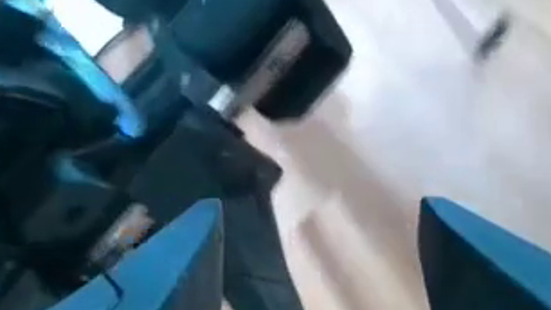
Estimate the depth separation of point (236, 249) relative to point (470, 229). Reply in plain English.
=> Behind point (470, 229), at a greater camera distance, sits point (236, 249), by 2.7 inches.
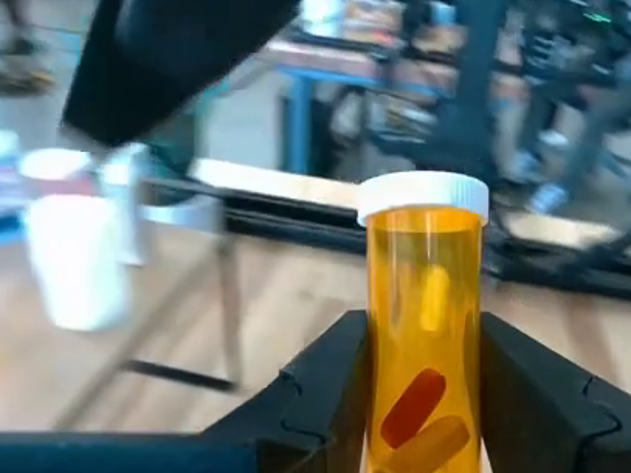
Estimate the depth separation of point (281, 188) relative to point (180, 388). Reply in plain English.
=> Behind point (180, 388), at a greater camera distance, sits point (281, 188), by 12.3 inches.
